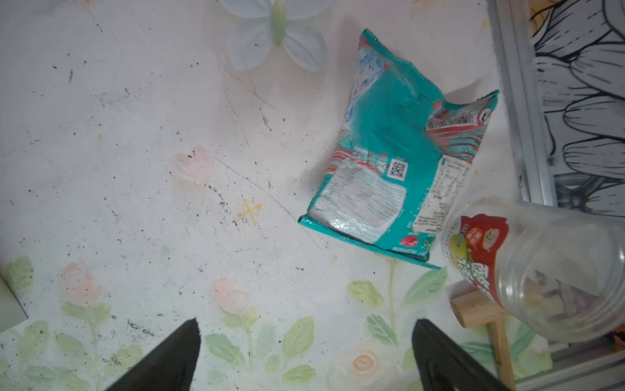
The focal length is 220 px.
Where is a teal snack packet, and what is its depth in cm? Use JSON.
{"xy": [388, 158], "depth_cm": 15.7}
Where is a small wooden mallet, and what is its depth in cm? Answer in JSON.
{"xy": [474, 312], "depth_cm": 20.9}
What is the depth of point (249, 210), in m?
0.21
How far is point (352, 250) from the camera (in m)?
0.22
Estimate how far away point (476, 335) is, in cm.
24.0
